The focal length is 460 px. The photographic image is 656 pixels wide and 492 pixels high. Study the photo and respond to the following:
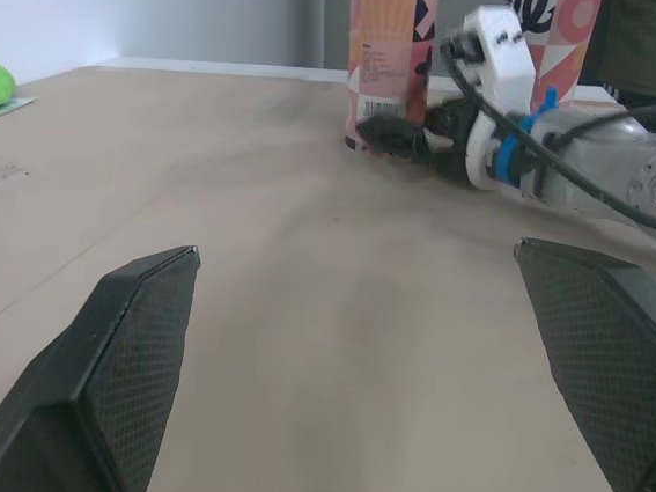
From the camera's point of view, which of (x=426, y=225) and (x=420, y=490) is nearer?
(x=420, y=490)

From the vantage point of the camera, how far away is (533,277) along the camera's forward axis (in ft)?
0.314

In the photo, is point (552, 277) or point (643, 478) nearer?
point (643, 478)

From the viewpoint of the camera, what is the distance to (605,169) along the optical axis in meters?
0.257

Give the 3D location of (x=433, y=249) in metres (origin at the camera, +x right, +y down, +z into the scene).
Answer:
(0.062, 0.002, 0.274)

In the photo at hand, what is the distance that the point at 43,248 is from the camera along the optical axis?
0.889 feet

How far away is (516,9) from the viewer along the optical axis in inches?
14.75

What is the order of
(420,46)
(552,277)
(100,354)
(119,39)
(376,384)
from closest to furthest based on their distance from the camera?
(100,354) < (552,277) < (376,384) < (420,46) < (119,39)

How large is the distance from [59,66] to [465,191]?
64.7 cm

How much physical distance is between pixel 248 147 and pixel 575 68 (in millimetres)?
278

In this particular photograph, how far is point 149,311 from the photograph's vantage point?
2.88 inches

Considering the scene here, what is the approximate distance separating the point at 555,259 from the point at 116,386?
0.255 ft

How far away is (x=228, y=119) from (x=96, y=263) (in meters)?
0.277

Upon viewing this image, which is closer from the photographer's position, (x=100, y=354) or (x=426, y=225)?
(x=100, y=354)

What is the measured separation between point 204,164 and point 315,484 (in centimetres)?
29.6

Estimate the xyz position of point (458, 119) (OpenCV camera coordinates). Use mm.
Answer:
(92, -89, 323)

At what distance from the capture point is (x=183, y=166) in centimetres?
38.2

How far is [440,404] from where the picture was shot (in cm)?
17.7

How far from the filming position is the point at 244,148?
41.9 centimetres

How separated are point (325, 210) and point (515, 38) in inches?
6.77

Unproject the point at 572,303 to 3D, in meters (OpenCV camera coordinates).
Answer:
(0.043, 0.010, 0.082)

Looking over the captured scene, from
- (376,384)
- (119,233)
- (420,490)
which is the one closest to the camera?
(420,490)

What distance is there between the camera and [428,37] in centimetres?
35.5
